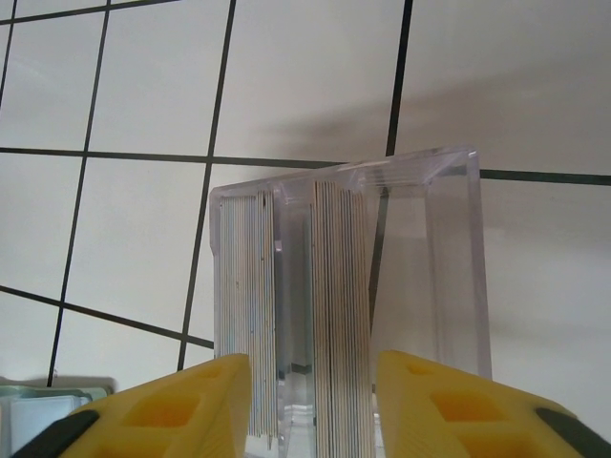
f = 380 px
Roughly how far is pixel [250, 17] from pixel [89, 393] in the actual scene? No need to be exact. Write numbers in words.
Two hundred thirty-seven millimetres
Where along the depth axis is pixel [110, 227], counting from the camera? No need to be exact. Write numbers in words.
Two hundred thirty-four millimetres
Which is nearer in depth, pixel [481, 48] or pixel [74, 302]?
Pixel [481, 48]
Calculate the distance from pixel [74, 302] to pixel [110, 227]. No need to be exact. Write numbers in words.
Fifty-five millimetres
Depth to pixel [89, 393], please. No need to be exact. Write numbers in words.
Two hundred twenty-two millimetres
Ranking pixel [67, 388] and pixel [581, 413] by distance from the camera, which comes out farther?
Pixel [67, 388]
What's the range from the camera to pixel [250, 17]? No need to be exact. Write numbers in words.
Two hundred eight millimetres
